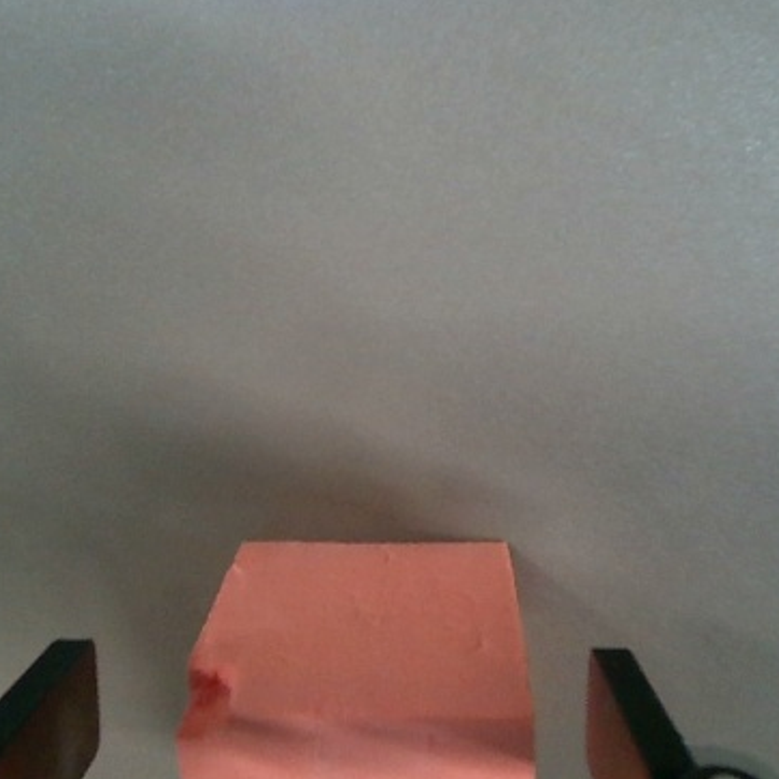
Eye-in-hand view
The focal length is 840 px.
**How far is the orange block @ (360, 698) from me, looking through this camera? Use cm. Roughly is fine.**
14 centimetres

